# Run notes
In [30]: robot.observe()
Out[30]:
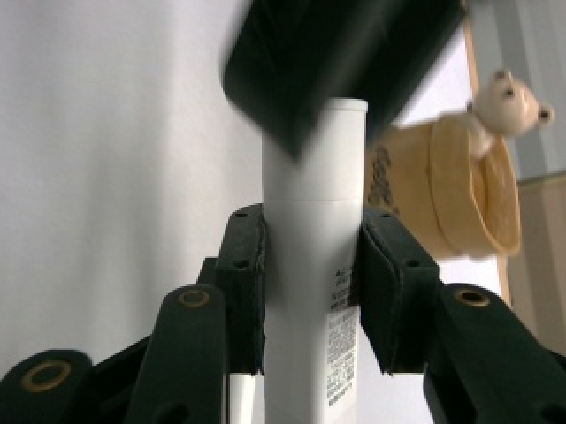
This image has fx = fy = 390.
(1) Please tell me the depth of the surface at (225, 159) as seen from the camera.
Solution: around 6.9 in
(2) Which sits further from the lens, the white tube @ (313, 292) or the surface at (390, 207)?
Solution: the surface at (390, 207)
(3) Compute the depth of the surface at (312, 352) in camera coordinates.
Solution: around 3.2 in
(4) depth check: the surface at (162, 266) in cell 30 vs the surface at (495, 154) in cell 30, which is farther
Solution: the surface at (495, 154) in cell 30
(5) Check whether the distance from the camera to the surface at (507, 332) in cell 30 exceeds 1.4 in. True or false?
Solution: true
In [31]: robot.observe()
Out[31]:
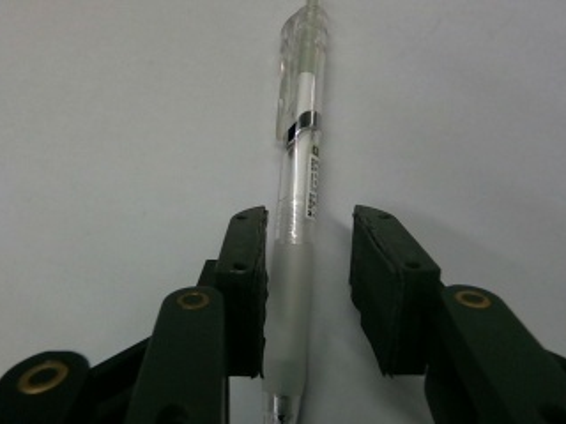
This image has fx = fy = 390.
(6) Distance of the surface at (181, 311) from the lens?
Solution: around 2.6 in
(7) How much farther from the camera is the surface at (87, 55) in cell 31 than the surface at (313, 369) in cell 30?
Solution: 2.7 in
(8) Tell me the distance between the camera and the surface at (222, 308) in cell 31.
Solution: around 2.6 in
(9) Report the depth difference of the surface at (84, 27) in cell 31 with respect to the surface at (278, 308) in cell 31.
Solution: around 2.0 in
